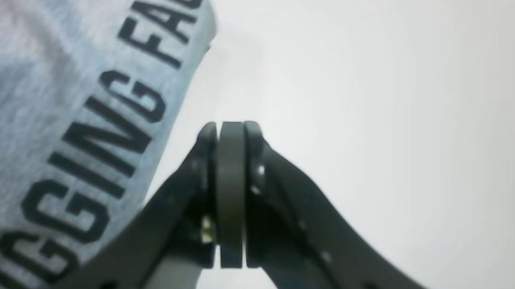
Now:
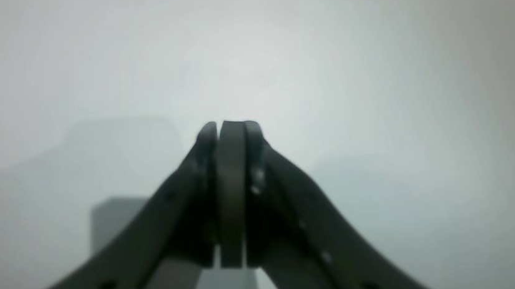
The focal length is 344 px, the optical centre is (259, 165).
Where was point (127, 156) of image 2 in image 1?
hidden
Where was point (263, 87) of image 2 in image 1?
hidden
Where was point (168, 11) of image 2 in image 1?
hidden
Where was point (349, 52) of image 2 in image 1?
hidden
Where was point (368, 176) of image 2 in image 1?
out of view
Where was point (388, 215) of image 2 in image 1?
out of view
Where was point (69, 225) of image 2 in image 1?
out of view
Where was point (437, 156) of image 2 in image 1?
hidden
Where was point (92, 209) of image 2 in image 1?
out of view
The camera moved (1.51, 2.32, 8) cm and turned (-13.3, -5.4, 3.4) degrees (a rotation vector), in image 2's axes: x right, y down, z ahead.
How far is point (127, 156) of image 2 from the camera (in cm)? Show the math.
In image 1: hidden, so can't triangulate
Depth by eye ~ 13.4 cm
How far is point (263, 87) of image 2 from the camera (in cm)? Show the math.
In image 1: hidden, so can't triangulate
Depth by eye ~ 13.9 cm
